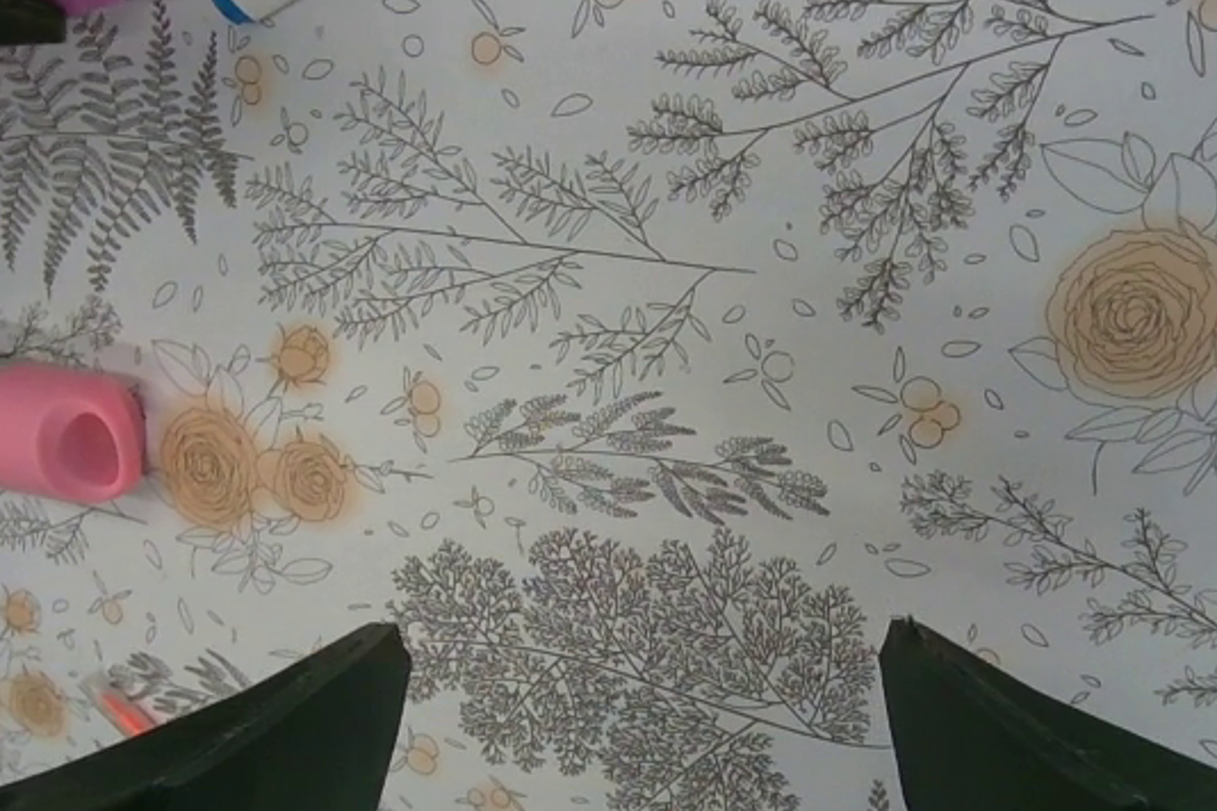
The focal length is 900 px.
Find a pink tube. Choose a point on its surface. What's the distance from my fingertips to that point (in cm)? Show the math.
Where the fingertips would meet: pixel (642, 642), depth ≈ 14.9 cm
Pink tube: pixel (53, 431), depth ≈ 26.9 cm
Ahead = object depth − fingertip depth = 26.9 − 14.9 = 12.0 cm
Right of the fingertips ≈ -18.0 cm
Down from the fingertips ≈ -4.8 cm
Straight-line distance = √(ahead² + right² + down²) = √(12.0² + (-18.0)² + (-4.8)²) = 22.2 cm
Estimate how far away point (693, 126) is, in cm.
22.8
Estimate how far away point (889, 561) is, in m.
0.237
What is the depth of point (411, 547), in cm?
28.2
